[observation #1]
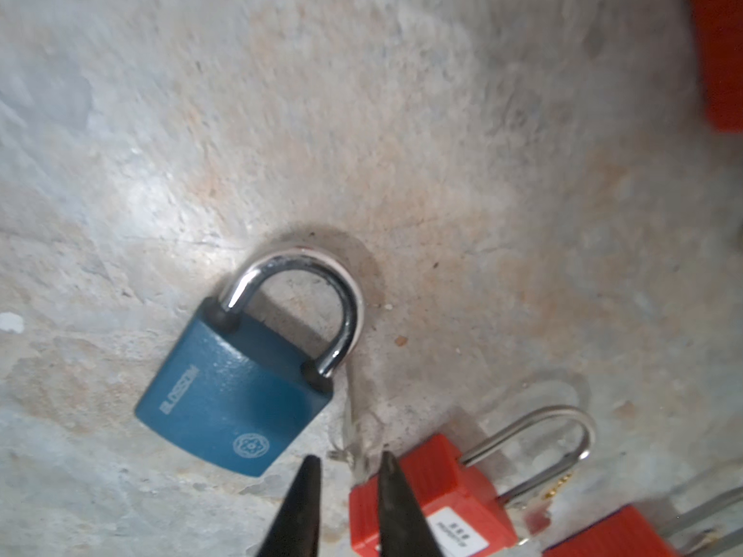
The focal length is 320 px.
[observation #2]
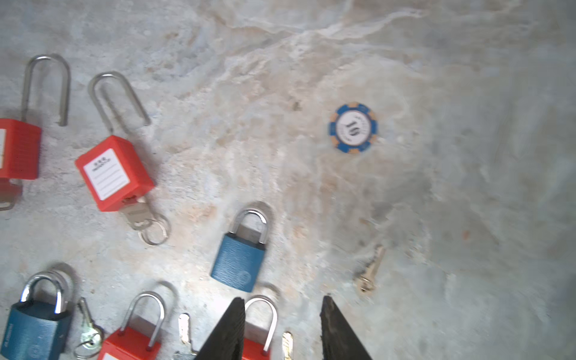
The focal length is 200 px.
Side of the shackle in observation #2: left.
